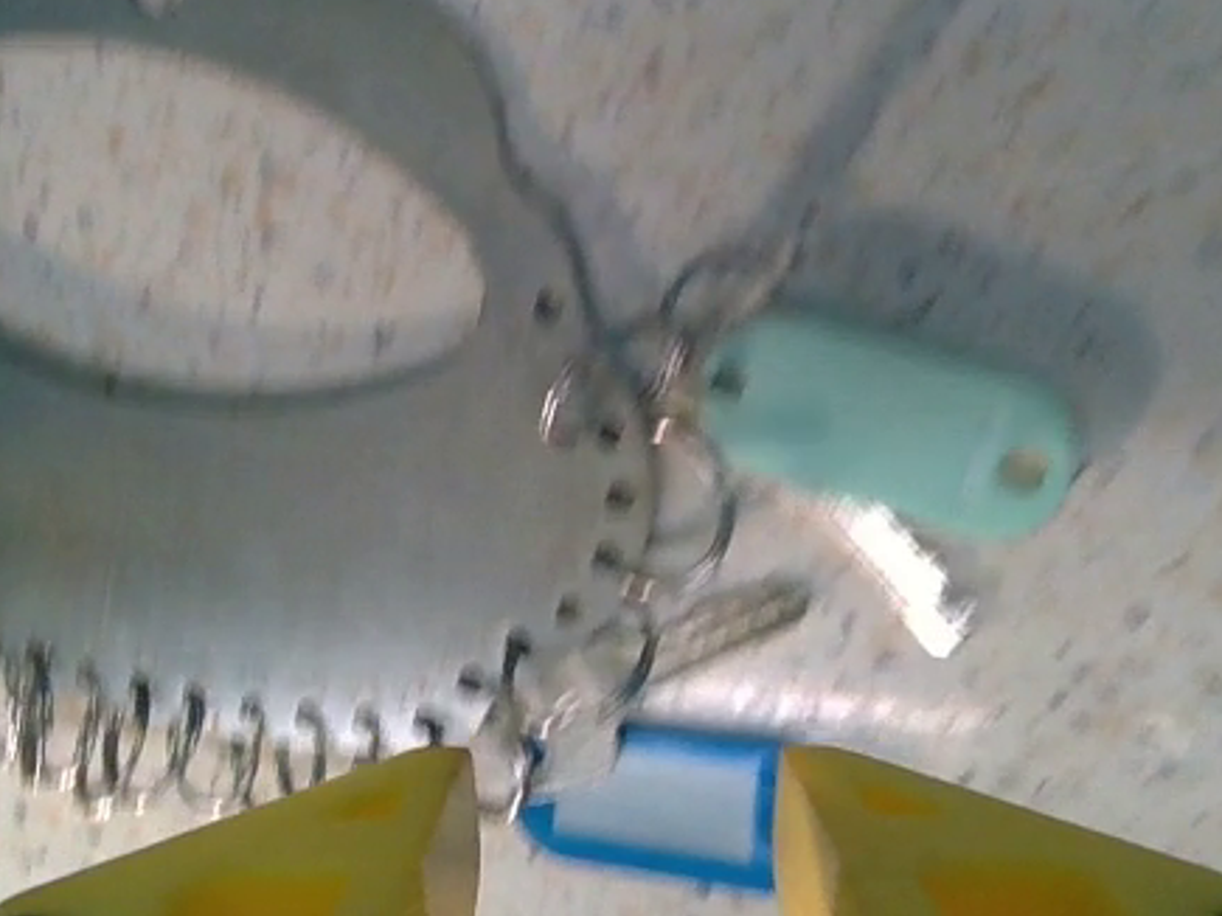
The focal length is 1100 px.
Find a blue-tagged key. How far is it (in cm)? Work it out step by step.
Position in the image: (672, 810)
Endpoints: (643, 873), (660, 725)
Span in pixels = sqrt((660 - 643)^2 + (873 - 725)^2) = 149 px
Real span: about 2.3 cm
Depth = focal length * real span / span in pixels = 1100 * 2.3 / 149 = 17.0 cm
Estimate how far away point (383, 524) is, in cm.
16.6
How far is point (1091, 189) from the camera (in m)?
0.14
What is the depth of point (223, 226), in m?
0.16
